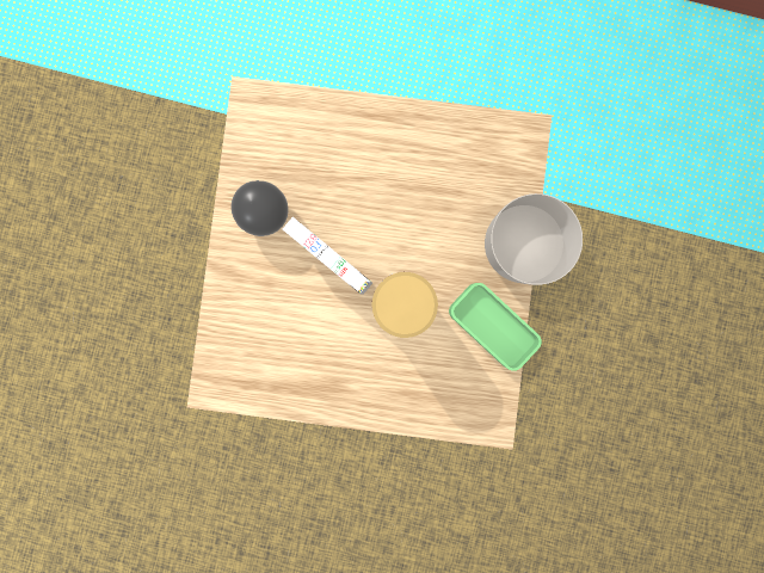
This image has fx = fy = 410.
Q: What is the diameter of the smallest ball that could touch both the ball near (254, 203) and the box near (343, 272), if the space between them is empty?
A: 1.6 cm
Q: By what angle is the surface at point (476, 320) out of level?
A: 0°
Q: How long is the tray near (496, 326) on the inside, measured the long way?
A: 10.7 cm
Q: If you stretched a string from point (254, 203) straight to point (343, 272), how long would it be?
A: 12.9 cm
